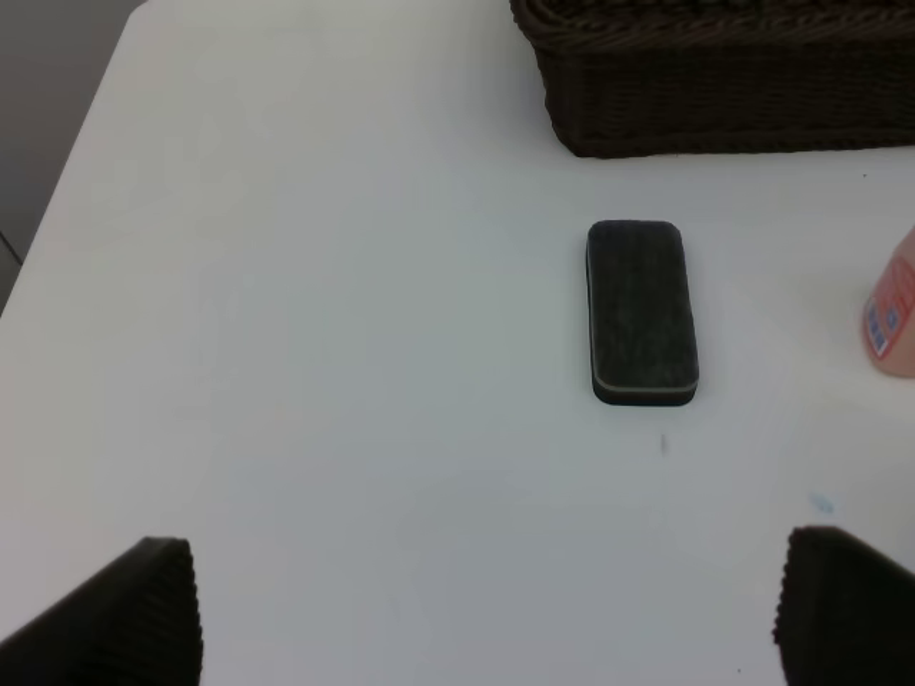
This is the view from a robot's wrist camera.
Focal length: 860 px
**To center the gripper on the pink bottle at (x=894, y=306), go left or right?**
Right.

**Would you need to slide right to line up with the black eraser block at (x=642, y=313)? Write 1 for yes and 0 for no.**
1

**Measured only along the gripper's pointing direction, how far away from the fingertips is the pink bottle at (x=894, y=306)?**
Around 11.0 inches.

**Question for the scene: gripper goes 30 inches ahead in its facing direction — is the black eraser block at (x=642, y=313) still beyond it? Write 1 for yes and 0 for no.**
0

